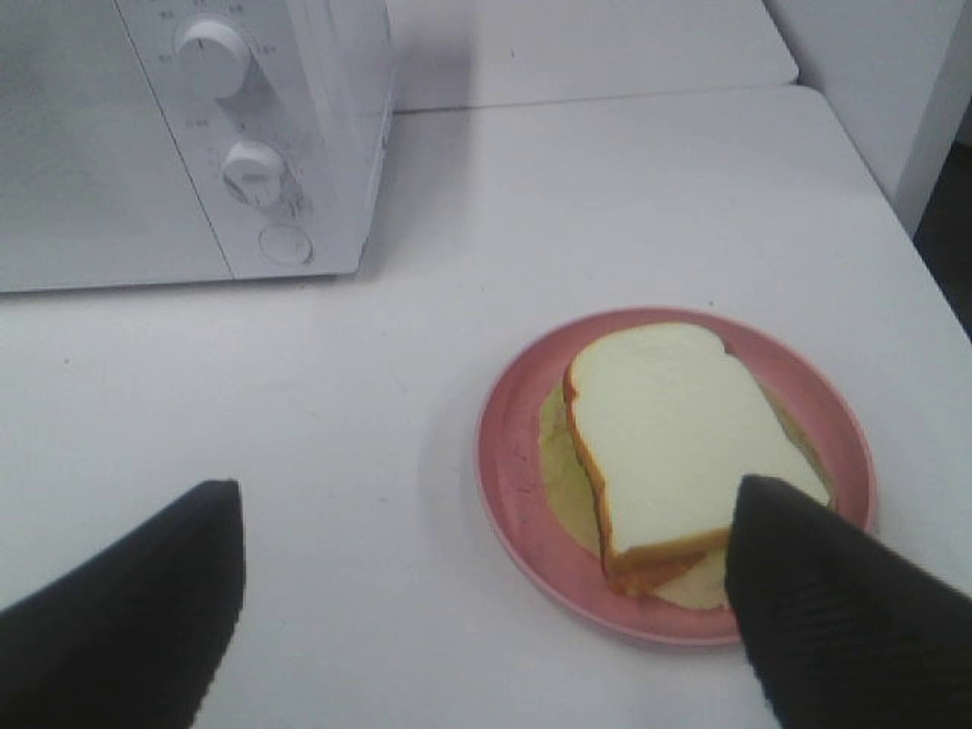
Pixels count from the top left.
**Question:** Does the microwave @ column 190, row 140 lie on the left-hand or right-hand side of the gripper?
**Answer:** left

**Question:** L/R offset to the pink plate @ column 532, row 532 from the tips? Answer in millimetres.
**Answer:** 30 millimetres right

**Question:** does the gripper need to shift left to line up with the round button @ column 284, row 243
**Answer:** yes

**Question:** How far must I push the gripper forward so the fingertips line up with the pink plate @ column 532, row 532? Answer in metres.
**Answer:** around 0.240 metres

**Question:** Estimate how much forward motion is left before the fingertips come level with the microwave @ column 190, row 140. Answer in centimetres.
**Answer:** around 38.8 centimetres

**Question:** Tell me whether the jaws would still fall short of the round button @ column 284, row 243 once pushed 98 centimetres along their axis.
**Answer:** no

